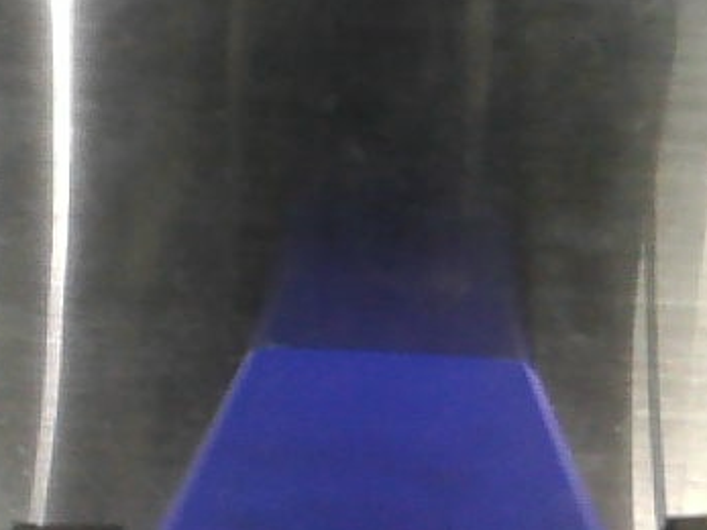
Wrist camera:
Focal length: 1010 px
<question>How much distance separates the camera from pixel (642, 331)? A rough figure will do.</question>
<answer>The photo places pixel (642, 331) at a depth of 15cm.</answer>
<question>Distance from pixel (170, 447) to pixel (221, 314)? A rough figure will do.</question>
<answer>Pixel (170, 447) lies at a distance from pixel (221, 314) of about 2cm.</answer>
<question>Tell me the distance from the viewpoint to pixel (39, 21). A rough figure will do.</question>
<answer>Along the camera's viewing axis, pixel (39, 21) is 14cm out.</answer>
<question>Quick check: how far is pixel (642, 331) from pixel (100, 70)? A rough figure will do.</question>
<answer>The direct distance between pixel (642, 331) and pixel (100, 70) works out to 9cm.</answer>
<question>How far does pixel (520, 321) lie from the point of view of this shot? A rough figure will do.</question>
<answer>From the viewpoint of this photo, pixel (520, 321) is 15cm away.</answer>
